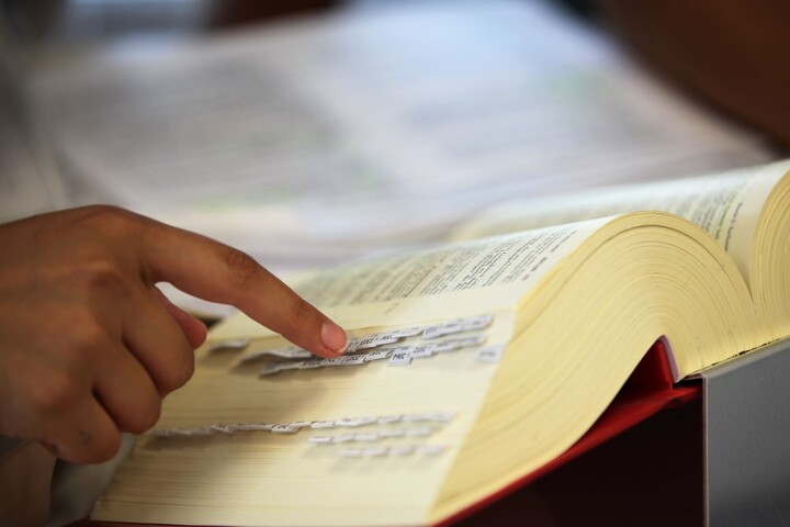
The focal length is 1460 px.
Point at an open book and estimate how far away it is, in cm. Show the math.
Pixel: (465, 359)
Endpoints: (98, 513), (789, 227)
Apparent size = √((789 − 98)² + (513 − 227)²) = 748 px
Physical size ≈ 27.0 cm
Depth = focal length × physical size ÷ apparent size = 1460 × 27.0 ÷ 748 = 52.7 cm
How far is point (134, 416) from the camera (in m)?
0.51
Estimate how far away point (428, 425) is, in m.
0.48
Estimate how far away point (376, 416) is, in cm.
50.1
